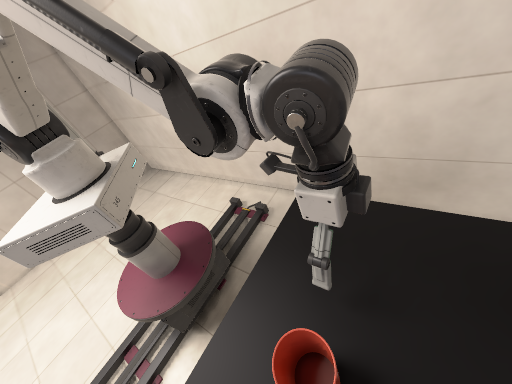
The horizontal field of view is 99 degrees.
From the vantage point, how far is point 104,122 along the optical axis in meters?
2.090

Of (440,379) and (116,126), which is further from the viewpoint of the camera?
(116,126)

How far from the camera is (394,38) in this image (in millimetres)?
654

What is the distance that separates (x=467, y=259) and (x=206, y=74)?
0.445 m

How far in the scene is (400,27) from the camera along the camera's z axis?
630mm

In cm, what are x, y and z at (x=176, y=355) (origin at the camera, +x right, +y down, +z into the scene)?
(-34.0, 70.0, 94.3)

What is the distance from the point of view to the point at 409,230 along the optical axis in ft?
1.301

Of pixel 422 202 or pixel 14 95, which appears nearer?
pixel 14 95

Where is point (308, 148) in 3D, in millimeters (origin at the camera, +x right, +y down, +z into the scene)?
(45, -37, 189)

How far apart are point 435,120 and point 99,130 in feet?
8.155

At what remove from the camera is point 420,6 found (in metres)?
0.582

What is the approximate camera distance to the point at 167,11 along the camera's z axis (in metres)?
0.985

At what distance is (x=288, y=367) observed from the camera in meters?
0.286

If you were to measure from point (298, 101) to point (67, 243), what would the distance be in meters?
0.719

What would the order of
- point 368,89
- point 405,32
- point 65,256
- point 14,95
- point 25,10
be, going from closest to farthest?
1. point 25,10
2. point 14,95
3. point 405,32
4. point 368,89
5. point 65,256

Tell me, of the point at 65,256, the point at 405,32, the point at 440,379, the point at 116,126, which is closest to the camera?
the point at 440,379

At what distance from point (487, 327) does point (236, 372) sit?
341mm

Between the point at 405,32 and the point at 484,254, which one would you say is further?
the point at 405,32

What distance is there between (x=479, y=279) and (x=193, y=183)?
1.850m

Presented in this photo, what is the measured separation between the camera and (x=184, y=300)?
2.740ft

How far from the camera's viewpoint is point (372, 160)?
0.978 m

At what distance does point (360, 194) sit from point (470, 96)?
0.731m

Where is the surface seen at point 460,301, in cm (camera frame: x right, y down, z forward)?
(28.1, 15.0, 30.2)
